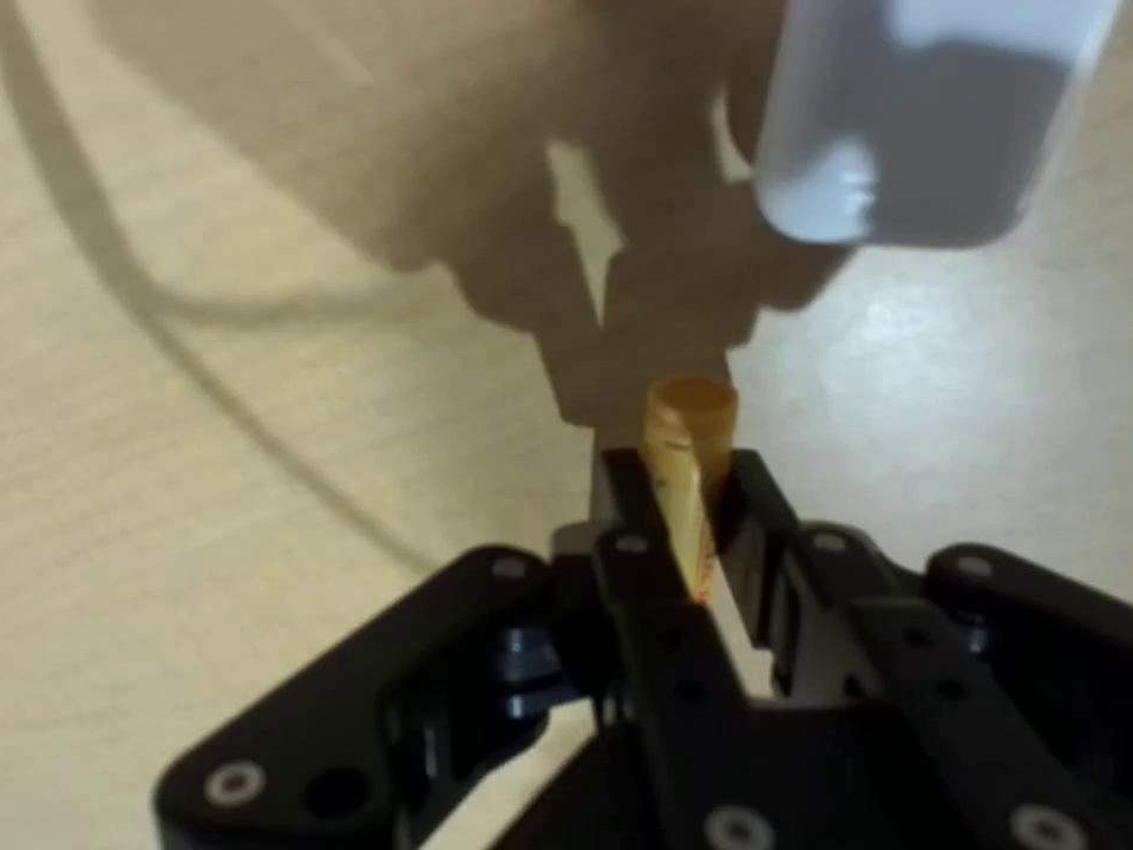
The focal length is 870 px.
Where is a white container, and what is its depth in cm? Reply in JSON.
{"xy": [925, 86], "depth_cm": 12.4}
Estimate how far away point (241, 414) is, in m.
0.202
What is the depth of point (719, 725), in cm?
8.4
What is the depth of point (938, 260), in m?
0.160
